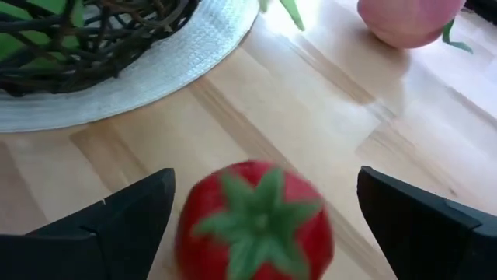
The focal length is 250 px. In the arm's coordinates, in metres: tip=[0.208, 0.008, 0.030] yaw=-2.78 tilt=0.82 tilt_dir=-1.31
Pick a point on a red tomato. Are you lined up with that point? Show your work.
Red tomato: at (252, 222)
Spot straight below the gripper: (268, 188)
Error right in the picture: about -0.007 m
Error up in the picture: about -0.015 m
Picture right, in the arm's axes = (cos(yaw), sin(yaw)) = (cos(-2.78), sin(-2.78)) = (-0.935, -0.354)
Picture up, in the arm's axes = (-sin(yaw), cos(yaw)) = (0.354, -0.935)
Move = error right * picture right + error up * picture up = -0.007 * (-0.935, -0.354) + (-0.015) * (0.354, -0.935) = (0.001, 0.017) m
New position = tip + move = (0.208, 0.008) + (0.001, 0.017) = (0.209, 0.025) m
Distance to move = sqrt(0.001^2 + 0.017^2) = 0.017 m
Lined up (within 0.02 m)? 0.017 < 0.02, so yes
